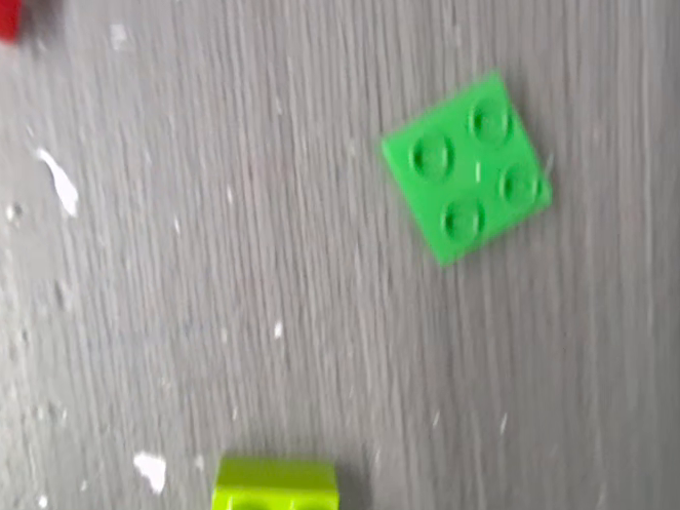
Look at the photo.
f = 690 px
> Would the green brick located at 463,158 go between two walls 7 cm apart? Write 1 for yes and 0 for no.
1
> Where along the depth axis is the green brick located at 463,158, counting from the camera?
16.2 cm
